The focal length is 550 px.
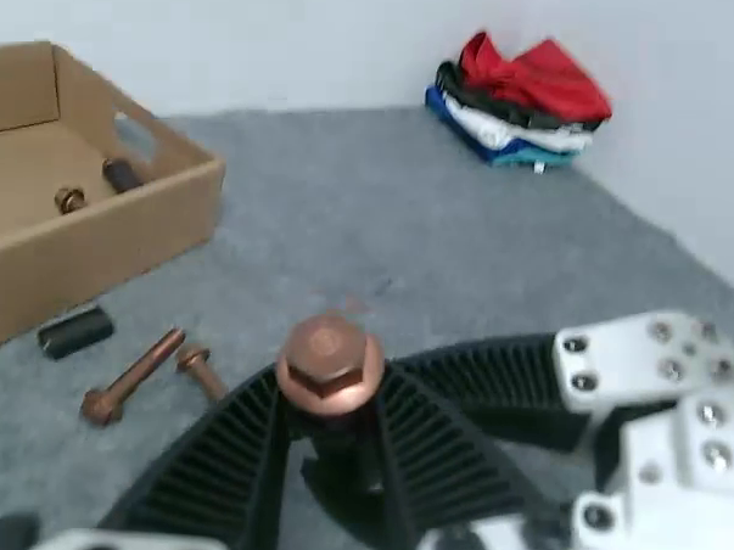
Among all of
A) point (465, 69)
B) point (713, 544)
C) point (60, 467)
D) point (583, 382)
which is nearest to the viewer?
point (713, 544)

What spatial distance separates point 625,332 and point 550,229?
469 millimetres

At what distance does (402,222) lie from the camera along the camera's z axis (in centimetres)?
50.4

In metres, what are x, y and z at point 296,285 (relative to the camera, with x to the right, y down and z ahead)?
(-0.052, 0.008, 0.401)

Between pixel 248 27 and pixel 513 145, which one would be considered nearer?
pixel 248 27

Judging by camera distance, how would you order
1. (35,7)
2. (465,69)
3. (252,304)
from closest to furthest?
1. (252,304)
2. (35,7)
3. (465,69)

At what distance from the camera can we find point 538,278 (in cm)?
50.4

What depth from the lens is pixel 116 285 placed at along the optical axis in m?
0.350

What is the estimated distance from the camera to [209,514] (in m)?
0.078

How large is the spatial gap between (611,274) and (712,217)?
0.153 m

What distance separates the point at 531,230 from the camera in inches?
22.23

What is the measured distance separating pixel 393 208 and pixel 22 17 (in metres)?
0.327

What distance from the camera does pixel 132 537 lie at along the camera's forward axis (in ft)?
0.238

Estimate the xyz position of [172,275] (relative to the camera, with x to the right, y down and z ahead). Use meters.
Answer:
(-0.132, 0.000, 0.371)

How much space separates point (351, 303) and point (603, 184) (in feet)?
1.446

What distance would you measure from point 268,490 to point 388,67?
61.7 centimetres

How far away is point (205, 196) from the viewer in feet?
1.207

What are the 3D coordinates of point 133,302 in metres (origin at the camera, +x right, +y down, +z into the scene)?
(-0.147, 0.017, 0.345)

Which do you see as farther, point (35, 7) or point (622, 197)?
point (622, 197)

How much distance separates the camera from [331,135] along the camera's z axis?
0.583 meters

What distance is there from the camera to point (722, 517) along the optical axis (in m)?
0.101

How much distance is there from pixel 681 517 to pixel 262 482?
77mm
